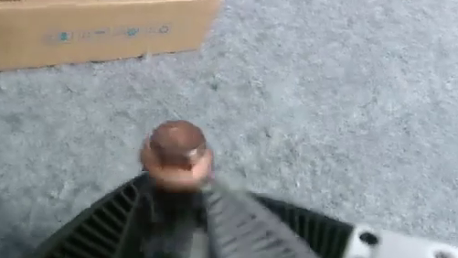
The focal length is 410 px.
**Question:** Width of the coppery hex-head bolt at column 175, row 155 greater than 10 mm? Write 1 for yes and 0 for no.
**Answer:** 1

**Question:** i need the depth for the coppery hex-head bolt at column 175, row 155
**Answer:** 4.7 in

